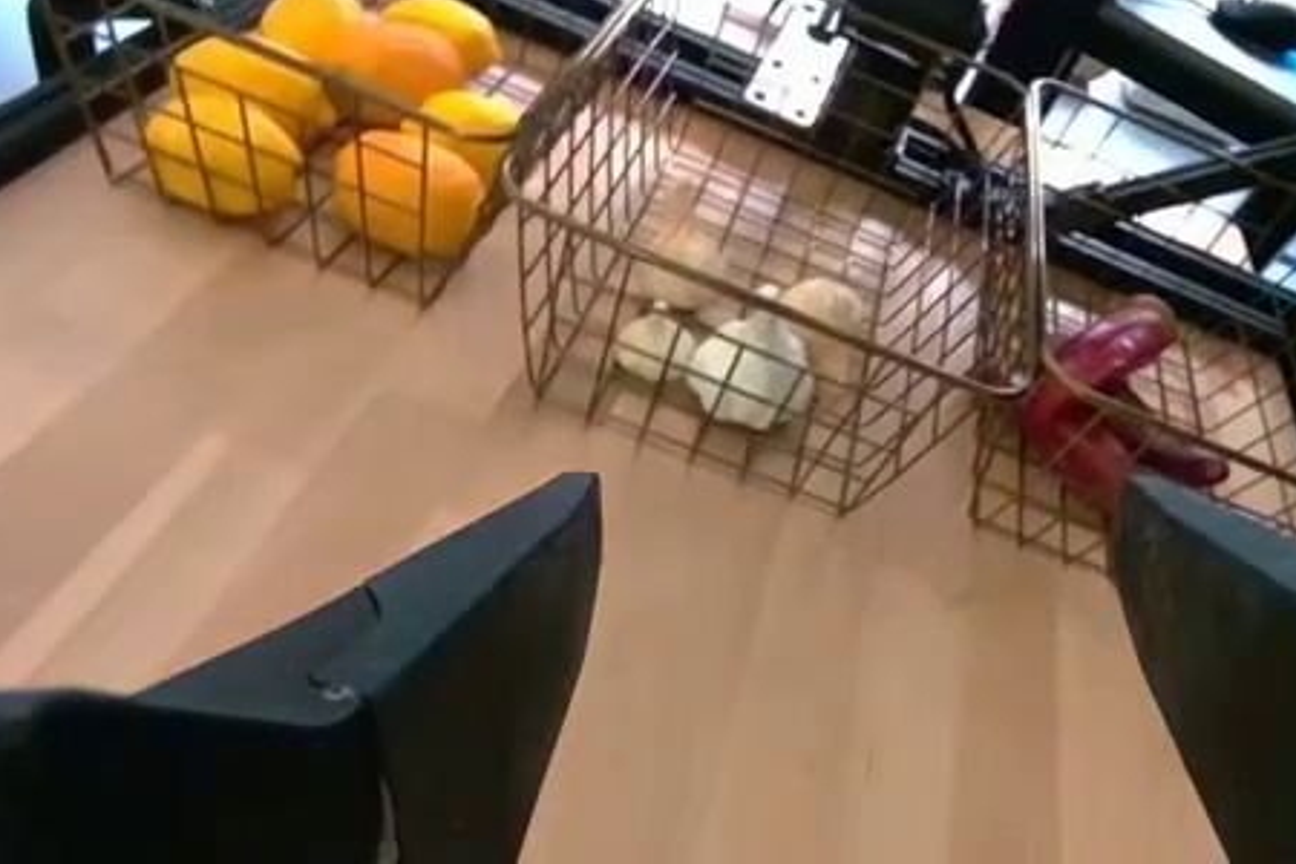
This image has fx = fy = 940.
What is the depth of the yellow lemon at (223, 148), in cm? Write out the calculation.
True size ≈ 5.3 cm
Edge pixels: (223, 96), (223, 214)
Size in the image = 214 - 96 = 118 px
Distance = focal length × true size / size in the image = 940 × 5.3 / 118 = 42.2 cm
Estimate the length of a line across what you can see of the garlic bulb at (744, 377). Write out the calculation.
True size ≈ 5.6 cm
Edge pixels: (701, 399), (804, 347)
Size in the image = √((804 - 701)² + (399 - 347)²) = 115 px
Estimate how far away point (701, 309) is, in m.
0.499
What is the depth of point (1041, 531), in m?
0.469
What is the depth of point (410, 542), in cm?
36.1
